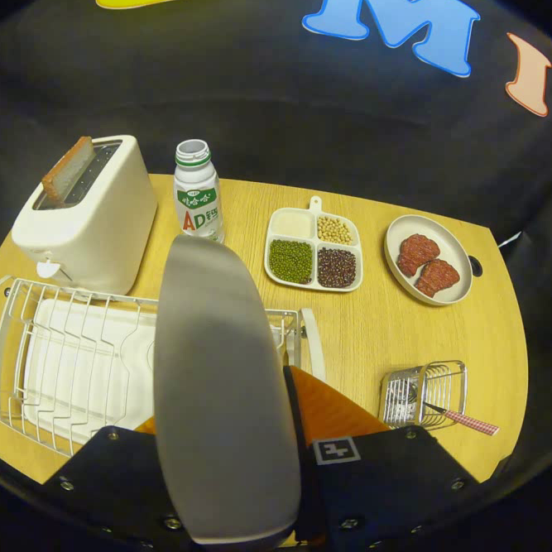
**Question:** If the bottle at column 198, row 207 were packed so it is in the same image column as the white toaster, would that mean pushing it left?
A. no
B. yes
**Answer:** B. yes

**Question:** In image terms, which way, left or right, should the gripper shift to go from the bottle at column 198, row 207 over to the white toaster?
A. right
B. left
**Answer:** B. left

